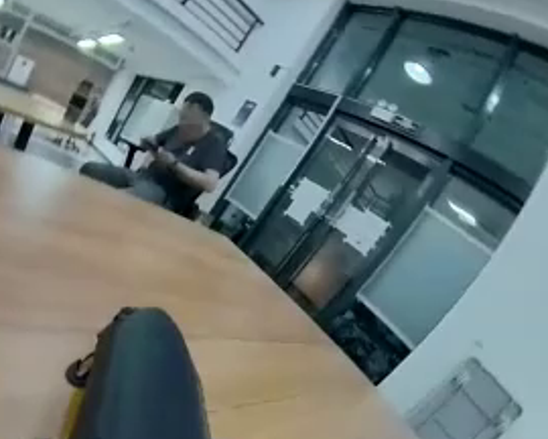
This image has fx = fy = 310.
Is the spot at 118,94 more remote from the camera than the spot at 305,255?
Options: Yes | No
Yes
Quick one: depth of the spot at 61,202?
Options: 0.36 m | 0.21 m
0.36 m
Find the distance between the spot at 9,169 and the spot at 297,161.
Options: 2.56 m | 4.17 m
4.17 m
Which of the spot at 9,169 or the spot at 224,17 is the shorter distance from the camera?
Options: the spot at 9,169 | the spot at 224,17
the spot at 9,169
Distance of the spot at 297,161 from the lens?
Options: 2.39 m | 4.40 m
4.40 m
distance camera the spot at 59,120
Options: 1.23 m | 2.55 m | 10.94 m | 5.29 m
1.23 m
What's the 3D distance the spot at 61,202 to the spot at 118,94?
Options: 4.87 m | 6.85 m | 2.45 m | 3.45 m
6.85 m
